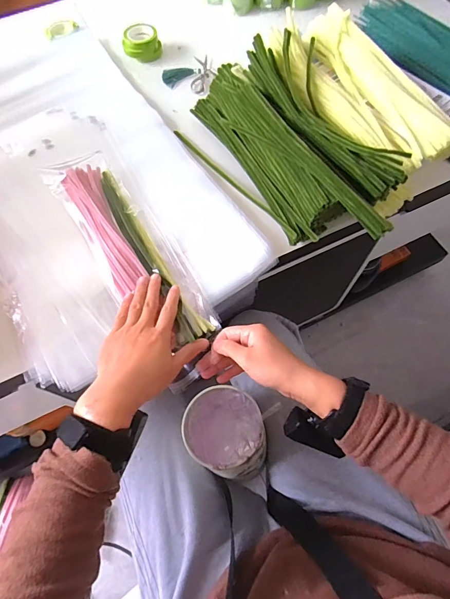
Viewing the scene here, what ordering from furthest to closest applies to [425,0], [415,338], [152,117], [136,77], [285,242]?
[415,338] > [425,0] > [136,77] > [152,117] > [285,242]

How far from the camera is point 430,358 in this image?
1.037 m

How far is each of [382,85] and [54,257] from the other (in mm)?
525

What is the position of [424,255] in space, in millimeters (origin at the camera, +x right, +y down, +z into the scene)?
(568, -125, 1021)

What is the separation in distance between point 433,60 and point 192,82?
43.7 centimetres

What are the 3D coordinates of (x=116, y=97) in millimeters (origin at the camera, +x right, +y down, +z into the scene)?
(-185, -347, 615)

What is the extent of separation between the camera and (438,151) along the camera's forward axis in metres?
0.473

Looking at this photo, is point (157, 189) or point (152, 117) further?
point (152, 117)

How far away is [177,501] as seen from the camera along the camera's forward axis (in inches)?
18.07

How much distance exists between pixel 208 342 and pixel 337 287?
1.851 ft

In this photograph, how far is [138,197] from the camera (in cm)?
52.1

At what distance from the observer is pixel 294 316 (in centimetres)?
95.5

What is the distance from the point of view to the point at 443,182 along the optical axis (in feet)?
1.863

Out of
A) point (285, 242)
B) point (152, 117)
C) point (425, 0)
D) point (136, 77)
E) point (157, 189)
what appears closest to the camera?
point (285, 242)

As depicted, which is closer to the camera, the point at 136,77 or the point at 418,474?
the point at 418,474

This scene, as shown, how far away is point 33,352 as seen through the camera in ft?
1.397

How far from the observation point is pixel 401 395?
0.972 m

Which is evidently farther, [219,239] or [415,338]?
[415,338]

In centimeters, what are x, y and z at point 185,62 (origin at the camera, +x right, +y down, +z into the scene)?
(-7.5, -44.4, 67.1)

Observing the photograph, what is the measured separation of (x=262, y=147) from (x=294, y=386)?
341 mm

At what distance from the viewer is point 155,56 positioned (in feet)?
2.229

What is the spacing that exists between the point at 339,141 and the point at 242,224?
6.50 inches

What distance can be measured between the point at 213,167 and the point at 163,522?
0.495m
